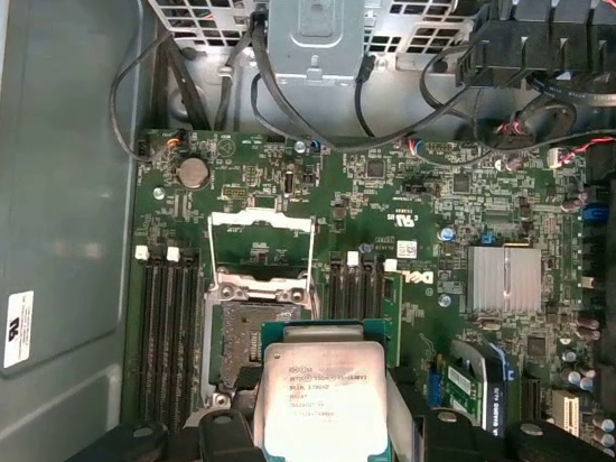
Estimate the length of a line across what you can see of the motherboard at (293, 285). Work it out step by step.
Real span ≈ 30.1 cm
Opposite edges: (130, 280), (582, 295)
Apparent span = √((582 - 130)² + (295 - 280)²) = 452 px
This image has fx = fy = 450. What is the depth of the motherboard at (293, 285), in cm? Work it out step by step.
Distance = focal length · real span / apparent span = 450 · 30.1 / 452 = 30.0 cm
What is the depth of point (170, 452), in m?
0.102
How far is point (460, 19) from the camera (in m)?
0.261
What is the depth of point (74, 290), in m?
0.234
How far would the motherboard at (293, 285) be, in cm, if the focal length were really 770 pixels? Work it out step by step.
Distance = focal length · real span / apparent span = 770 · 30.1 / 452 = 51.3 cm
